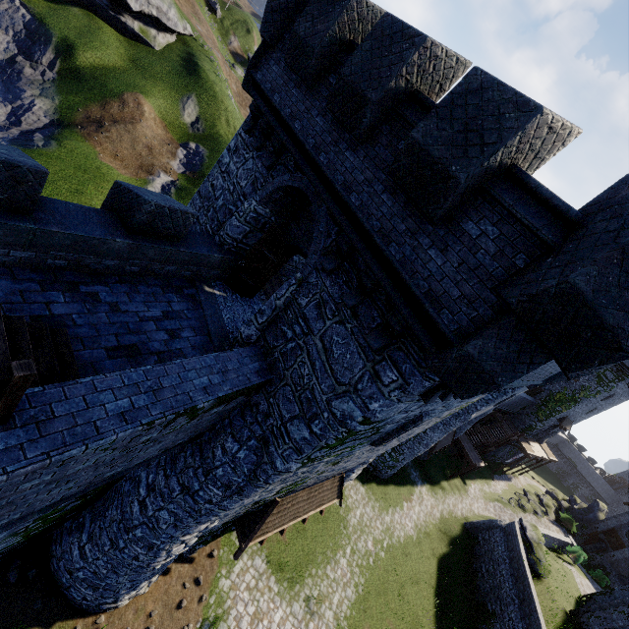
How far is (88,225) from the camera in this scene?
6348mm

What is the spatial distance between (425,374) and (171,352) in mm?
5437

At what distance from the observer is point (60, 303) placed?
6.04m

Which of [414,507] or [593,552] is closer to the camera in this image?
[414,507]

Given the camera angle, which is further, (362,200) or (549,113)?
(362,200)

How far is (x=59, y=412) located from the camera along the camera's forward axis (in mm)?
4039

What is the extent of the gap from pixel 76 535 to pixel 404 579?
2011cm

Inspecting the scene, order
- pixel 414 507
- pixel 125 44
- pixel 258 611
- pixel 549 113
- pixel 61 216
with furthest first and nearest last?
pixel 125 44 → pixel 414 507 → pixel 258 611 → pixel 61 216 → pixel 549 113

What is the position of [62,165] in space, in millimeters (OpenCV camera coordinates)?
(-19125, -11296, 23859)

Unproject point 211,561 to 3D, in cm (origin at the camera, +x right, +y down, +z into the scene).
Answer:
(-444, 1069, 1360)

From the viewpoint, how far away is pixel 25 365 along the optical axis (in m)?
3.12

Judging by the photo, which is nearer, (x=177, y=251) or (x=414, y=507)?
(x=177, y=251)

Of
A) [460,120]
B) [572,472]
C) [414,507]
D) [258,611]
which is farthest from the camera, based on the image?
[572,472]

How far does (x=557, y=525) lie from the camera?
39938mm

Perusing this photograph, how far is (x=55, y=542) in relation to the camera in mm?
10094

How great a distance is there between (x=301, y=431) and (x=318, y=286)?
312cm

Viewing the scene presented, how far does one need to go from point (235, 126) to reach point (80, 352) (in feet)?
143

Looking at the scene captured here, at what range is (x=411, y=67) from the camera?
538cm

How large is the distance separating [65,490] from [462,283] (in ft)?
23.2

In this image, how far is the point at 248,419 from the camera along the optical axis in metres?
7.46

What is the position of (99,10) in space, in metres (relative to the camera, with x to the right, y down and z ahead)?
(-22.55, -31.95, 33.03)

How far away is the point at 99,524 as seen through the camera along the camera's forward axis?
9406 millimetres

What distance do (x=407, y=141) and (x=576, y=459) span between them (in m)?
89.0
